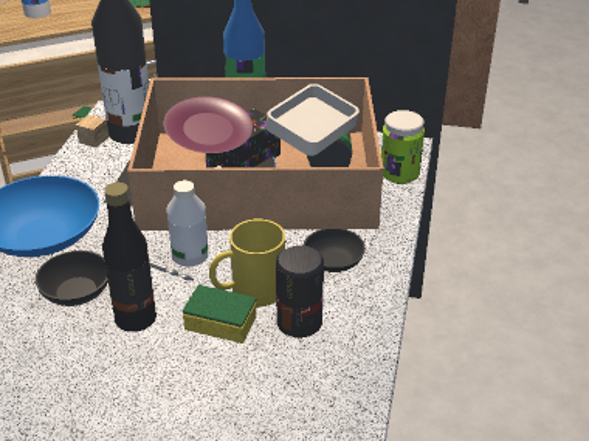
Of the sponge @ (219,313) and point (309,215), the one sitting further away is point (309,215).
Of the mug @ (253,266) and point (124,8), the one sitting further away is point (124,8).
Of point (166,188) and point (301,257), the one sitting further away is point (166,188).
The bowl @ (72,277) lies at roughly 4.3 ft from the camera.
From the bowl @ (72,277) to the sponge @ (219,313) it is 0.9 ft.
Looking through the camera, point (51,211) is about 4.7 ft away.
